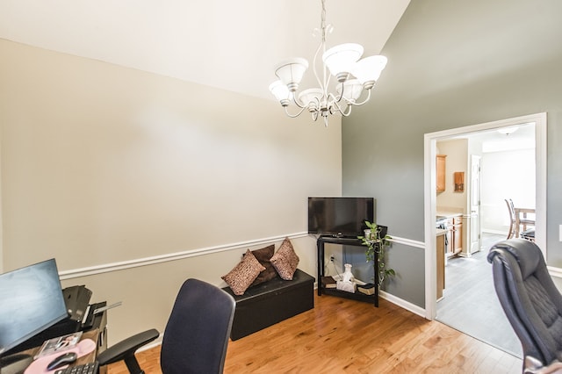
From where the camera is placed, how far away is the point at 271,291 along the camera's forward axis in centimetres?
247

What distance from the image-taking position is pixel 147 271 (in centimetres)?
215

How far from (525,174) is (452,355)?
21.4ft

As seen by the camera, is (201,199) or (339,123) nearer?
(201,199)

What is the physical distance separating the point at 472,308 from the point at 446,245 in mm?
1645

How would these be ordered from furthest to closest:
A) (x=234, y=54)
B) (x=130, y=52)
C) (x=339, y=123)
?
(x=339, y=123)
(x=234, y=54)
(x=130, y=52)

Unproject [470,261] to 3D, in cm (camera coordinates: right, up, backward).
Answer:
(359, -141, -427)

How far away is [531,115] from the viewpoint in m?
1.83

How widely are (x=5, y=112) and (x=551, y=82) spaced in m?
4.14

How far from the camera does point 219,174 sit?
2.54 metres

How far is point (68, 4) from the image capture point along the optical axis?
1.65 metres

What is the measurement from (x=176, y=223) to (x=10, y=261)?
3.75ft

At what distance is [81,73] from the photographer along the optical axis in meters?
1.88

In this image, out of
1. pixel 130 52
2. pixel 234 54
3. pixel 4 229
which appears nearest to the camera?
pixel 4 229

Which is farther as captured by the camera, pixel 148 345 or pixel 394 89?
pixel 394 89

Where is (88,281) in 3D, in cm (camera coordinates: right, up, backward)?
(-163, -80, -190)

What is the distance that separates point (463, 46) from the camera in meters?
2.24

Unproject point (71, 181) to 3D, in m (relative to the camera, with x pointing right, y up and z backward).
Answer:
(-1.72, 0.05, -1.85)

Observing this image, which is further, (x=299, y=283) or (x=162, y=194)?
(x=299, y=283)

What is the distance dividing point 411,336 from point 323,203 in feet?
5.69

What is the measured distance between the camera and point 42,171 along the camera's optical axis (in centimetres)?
176

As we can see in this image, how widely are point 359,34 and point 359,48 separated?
1.83 metres

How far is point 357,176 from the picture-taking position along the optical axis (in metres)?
3.37
